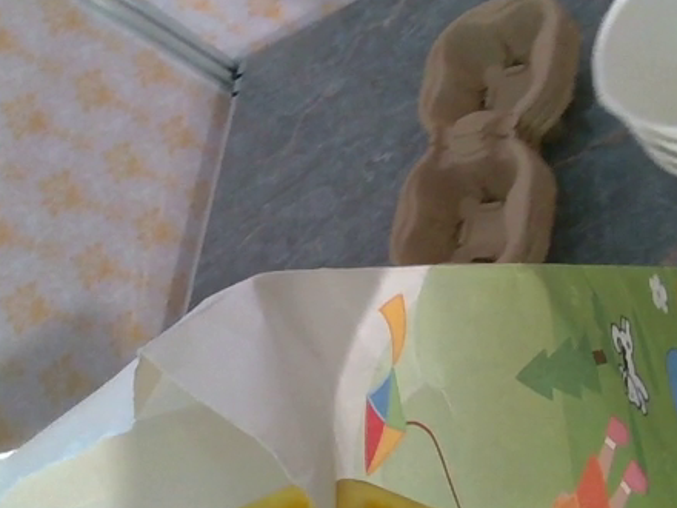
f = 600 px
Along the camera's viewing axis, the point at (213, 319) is 9.8 cm out.
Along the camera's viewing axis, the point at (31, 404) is 67.6 cm out.
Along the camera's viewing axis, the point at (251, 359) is 9.4 cm out.
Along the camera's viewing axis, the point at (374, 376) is 11.9 cm out.
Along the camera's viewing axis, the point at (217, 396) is 8.8 cm out.
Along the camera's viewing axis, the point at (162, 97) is 83.9 cm out.
